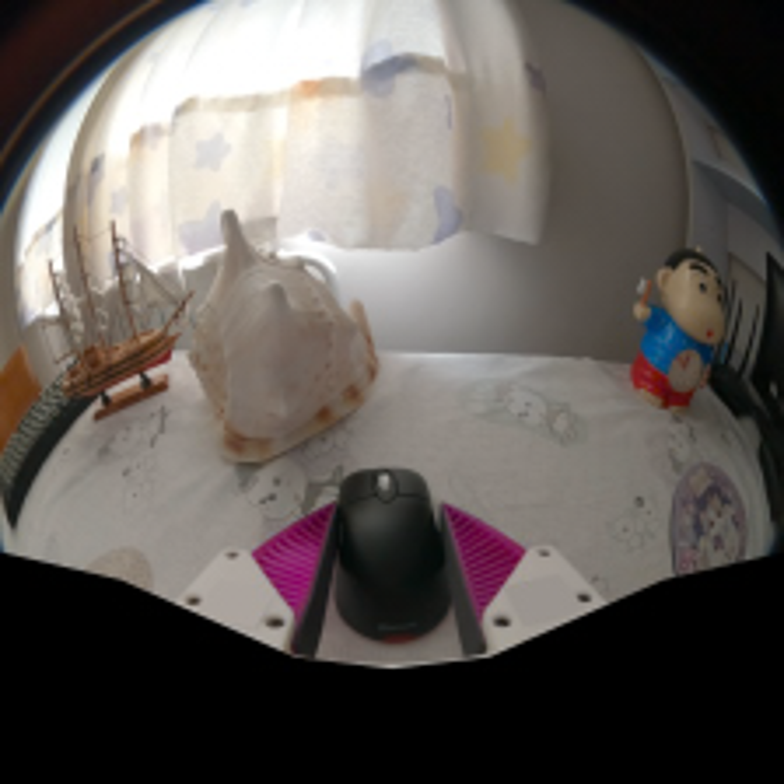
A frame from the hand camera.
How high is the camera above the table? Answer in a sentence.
The camera is at 19.2 cm.
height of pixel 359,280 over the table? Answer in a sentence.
Its height is 1.8 cm.
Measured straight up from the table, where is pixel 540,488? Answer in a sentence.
Its height is 0.0 cm.
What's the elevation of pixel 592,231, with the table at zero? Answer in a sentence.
It's 18.0 cm up.
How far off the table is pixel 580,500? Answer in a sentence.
Its height is 0.0 cm.
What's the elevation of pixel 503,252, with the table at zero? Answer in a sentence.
It's 9.3 cm up.
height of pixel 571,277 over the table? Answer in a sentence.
It's 6.9 cm up.
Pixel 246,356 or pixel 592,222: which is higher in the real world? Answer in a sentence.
Pixel 592,222 is higher.
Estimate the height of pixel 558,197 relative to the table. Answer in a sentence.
Its height is 22.9 cm.
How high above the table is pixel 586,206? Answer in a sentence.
It's 22.9 cm up.
